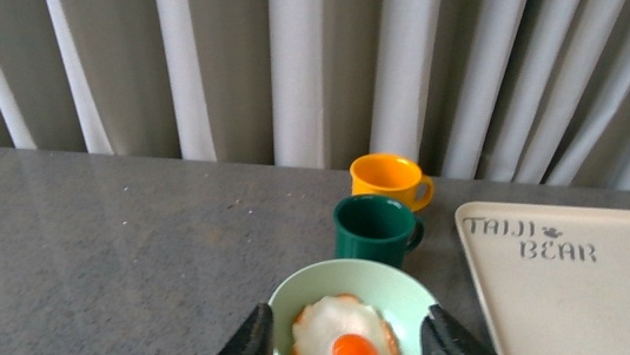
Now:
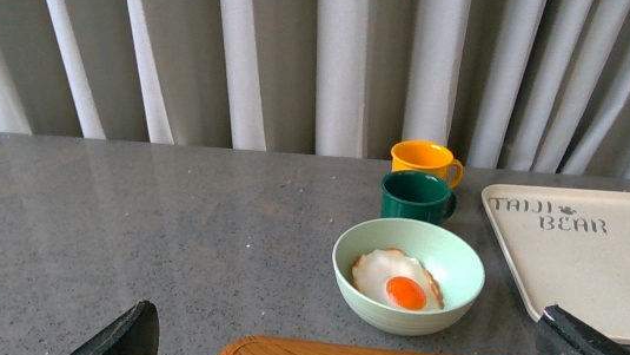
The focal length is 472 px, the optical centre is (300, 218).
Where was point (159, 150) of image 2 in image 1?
[95, 162]
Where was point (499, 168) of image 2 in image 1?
[477, 178]
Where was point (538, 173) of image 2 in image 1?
[521, 185]
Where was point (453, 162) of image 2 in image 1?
[422, 179]
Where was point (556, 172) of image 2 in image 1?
[540, 183]
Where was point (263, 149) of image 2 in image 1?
[213, 159]
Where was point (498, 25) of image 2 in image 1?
[475, 19]
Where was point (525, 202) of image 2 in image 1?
[505, 223]
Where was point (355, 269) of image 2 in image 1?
[295, 326]
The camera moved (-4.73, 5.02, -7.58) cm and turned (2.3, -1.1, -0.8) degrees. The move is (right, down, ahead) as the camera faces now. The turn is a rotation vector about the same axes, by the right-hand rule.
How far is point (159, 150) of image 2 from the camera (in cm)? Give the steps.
Match in image 1: (95, 162)
Lens distortion: small
Without the rotation = (95, 162) rotated by (-2.3, 1.1, 0.8) degrees = (107, 179)
Disparity in x = 107 - 159 = -52 px
Pixels from centre = 107 - 300 = -193 px
Depth = (focal length * move right - pixels from centre * move ahead) / disparity = (472 * (-4.73) - (-193) * (-7.58)) / (-52) = (-2232.56 - 1462.94) / (-52) = -3695.5 / (-52) = 71.1 cm
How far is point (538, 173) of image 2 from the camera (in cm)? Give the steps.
Match in image 1: (521, 185)
Lens distortion: small
Without the rotation = (521, 185) rotated by (-2.3, 1.1, 0.8) degrees = (532, 207)
Disparity in y = 207 - 173 = 34 px
Pixels from centre = 207 - 218 = -11 px
Depth = (focal length * move down - pixels from centre * move ahead) / disparity = (472 * 5.02 - (-11) * (-7.58)) / 34 = (2369.44 - 83.38) / 34 = 2286.06 / 34 = 67.2 cm
